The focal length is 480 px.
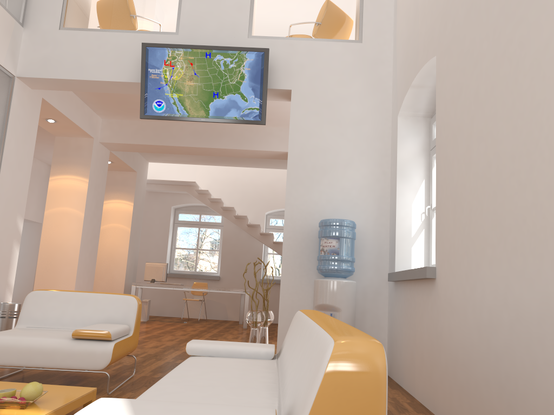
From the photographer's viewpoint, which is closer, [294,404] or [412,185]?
[294,404]

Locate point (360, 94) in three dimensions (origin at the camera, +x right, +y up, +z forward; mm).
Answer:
(926, 1264, 5349)

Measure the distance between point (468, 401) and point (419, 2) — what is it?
11.1 ft

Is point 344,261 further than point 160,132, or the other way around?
point 160,132

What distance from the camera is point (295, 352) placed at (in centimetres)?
203

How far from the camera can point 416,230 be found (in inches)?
188

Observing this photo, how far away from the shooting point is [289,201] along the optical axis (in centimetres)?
516

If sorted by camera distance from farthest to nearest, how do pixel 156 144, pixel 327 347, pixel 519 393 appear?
pixel 156 144 > pixel 519 393 > pixel 327 347

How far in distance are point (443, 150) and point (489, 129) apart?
2.57 feet

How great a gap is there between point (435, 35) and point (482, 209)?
1752mm

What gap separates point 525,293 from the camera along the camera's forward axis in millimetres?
2105

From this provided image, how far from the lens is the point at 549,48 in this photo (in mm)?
2013

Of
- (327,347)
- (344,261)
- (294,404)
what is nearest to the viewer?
(327,347)

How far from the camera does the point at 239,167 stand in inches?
466

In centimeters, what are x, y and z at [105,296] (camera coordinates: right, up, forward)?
(-140, -73, 394)

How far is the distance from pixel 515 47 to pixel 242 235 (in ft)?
31.3

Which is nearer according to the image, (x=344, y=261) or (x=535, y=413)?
(x=535, y=413)

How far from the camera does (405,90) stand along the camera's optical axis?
4686 millimetres

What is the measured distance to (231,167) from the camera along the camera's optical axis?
11845mm

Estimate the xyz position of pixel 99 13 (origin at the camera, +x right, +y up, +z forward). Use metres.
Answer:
(-2.08, 2.27, 5.61)

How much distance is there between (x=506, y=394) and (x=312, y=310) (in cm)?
106

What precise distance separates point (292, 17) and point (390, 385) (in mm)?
4078

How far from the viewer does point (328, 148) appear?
5251 millimetres
